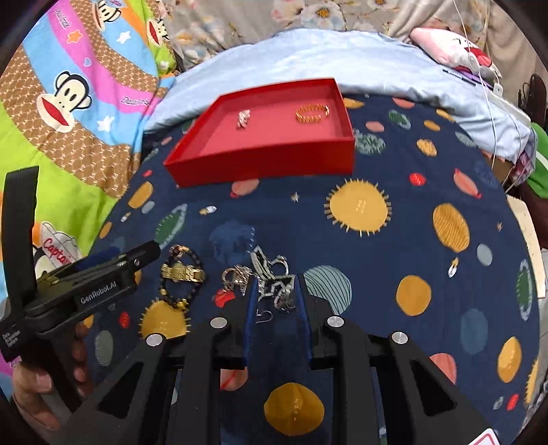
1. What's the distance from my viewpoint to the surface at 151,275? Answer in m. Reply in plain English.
The surface at 151,275 sits about 0.214 m away.
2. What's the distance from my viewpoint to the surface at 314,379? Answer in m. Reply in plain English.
The surface at 314,379 sits about 0.129 m away.
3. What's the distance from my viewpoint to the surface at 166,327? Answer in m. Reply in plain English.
The surface at 166,327 sits about 0.176 m away.
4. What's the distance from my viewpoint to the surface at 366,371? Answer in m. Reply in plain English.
The surface at 366,371 sits about 0.051 m away.
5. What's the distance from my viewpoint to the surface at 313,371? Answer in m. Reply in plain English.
The surface at 313,371 sits about 0.133 m away.
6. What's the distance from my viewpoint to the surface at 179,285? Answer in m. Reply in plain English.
The surface at 179,285 sits about 0.200 m away.
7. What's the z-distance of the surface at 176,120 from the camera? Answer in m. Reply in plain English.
Close to 0.425 m.
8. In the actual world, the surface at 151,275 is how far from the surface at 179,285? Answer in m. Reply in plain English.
It's about 0.047 m.
